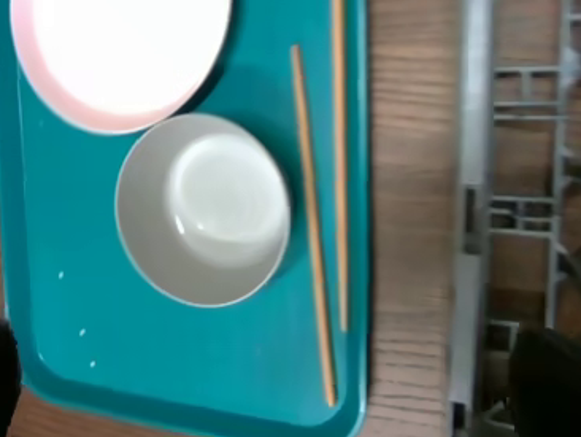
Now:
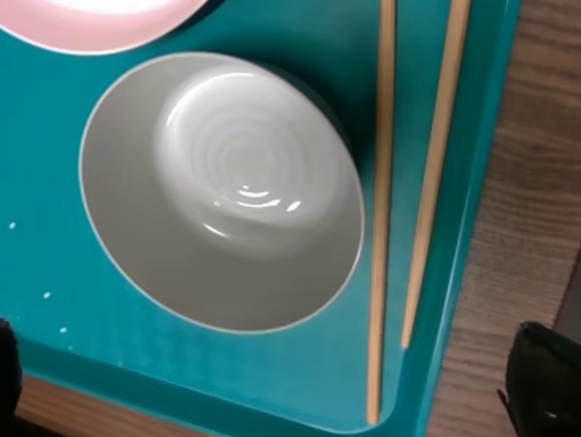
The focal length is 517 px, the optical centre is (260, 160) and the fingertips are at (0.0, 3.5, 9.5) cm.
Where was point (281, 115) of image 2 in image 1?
[243, 163]
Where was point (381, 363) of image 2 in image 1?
[330, 351]
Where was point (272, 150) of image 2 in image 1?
[239, 188]
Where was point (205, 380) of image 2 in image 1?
[206, 391]
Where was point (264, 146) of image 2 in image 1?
[234, 187]
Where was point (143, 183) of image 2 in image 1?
[157, 218]
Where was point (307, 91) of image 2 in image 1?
[257, 141]
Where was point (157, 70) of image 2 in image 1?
[165, 132]
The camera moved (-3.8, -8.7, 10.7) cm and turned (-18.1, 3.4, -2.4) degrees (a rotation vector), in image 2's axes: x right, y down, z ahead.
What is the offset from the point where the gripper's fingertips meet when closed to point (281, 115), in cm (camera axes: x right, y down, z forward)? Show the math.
Match in image 1: (243, 163)
Lens distortion: small
Without the rotation = (243, 163) rotated by (18.1, -3.4, 2.4) degrees = (214, -7)
Shift in y = -7 - 115 = -122 px
Pixels from centre = -7 - 160 = -167 px
Depth = (focal length * move down - pixels from centre * move ahead) / shift = (517 * (-8.7) - (-167) * 10.7) / (-122) = (-4497.9 - (-1786.9)) / (-122) = -2711 / (-122) = 22.2 cm
Right of the camera = (x - centre x) * depth / focal length = (281 - 260) * 22.2 / 517 = 0.9 cm
Down from the camera = (y - centre y) * depth / focal length = (115 - 160) * 22.2 / 517 = -1.9 cm
From the fingertips = (right, down, depth) - fingertips = (0.9, -1.9, 22.2) - (0.0, 3.5, 9.5) = (0.9, -5.4, 12.7) cm
Would the fingertips close on that exact spot? no
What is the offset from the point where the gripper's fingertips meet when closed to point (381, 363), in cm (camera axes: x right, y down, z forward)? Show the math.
Match in image 1: (330, 351)
Lens distortion: small
Without the rotation = (330, 351) rotated by (18.1, -3.4, 2.4) degrees = (291, 181)
Shift in y = 181 - 363 = -182 px
Pixels from centre = 181 - 160 = 21 px
Depth = (focal length * move down - pixels from centre * move ahead) / shift = (517 * (-8.7) - 21 * 10.7) / (-182) = (-4497.9 - 224.7) / (-182) = -4722.6 / (-182) = 25.9 cm
Right of the camera = (x - centre x) * depth / focal length = (381 - 260) * 25.9 / 517 = 6.1 cm
Down from the camera = (y - centre y) * depth / focal length = (363 - 160) * 25.9 / 517 = 10.2 cm
From the fingertips = (right, down, depth) - fingertips = (6.1, 10.2, 25.9) - (0.0, 3.5, 9.5) = (6.1, 6.7, 16.4) cm
Would the fingertips close on that exact spot? no
